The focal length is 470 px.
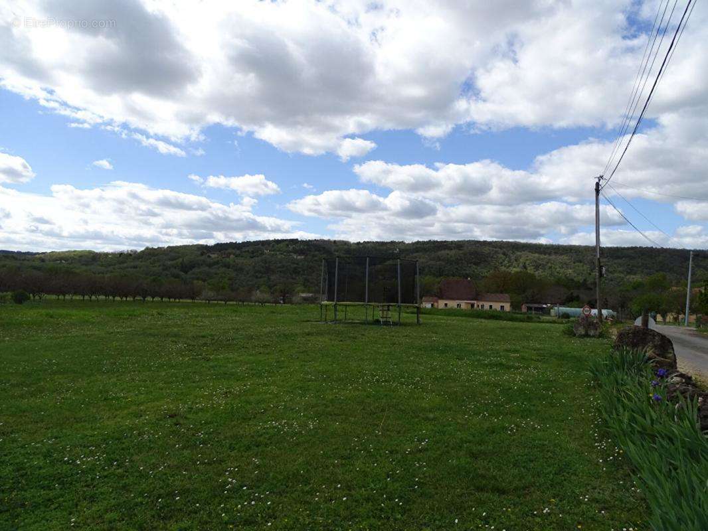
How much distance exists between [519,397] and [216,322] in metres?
19.3

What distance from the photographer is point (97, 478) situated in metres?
5.84

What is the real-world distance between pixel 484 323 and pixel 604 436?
2615 cm

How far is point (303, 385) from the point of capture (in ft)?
33.1

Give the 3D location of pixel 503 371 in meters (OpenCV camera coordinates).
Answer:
(3.88, 2.74, 12.17)

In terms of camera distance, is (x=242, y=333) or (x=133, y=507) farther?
(x=242, y=333)

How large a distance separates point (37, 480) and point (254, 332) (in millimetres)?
14311

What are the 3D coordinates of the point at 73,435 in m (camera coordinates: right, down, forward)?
(-4.29, 2.60, 7.18)

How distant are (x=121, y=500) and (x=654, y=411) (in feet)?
22.4

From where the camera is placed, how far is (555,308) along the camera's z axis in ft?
239

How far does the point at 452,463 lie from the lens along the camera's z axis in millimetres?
6152

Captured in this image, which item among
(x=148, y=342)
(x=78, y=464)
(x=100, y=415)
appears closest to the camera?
(x=78, y=464)

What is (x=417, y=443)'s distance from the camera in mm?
6867

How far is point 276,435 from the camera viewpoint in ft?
23.5

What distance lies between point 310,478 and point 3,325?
21.8 metres

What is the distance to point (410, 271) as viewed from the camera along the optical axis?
2695cm

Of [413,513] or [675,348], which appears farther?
[675,348]

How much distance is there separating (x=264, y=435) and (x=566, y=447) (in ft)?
14.6

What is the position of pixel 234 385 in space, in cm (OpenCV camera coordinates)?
(-263, 263, 1030)

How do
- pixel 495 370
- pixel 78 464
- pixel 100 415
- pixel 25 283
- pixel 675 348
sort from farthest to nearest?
pixel 25 283, pixel 675 348, pixel 495 370, pixel 100 415, pixel 78 464

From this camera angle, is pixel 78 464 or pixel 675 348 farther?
pixel 675 348

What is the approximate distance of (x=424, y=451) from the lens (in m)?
6.60

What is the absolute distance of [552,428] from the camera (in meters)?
7.55
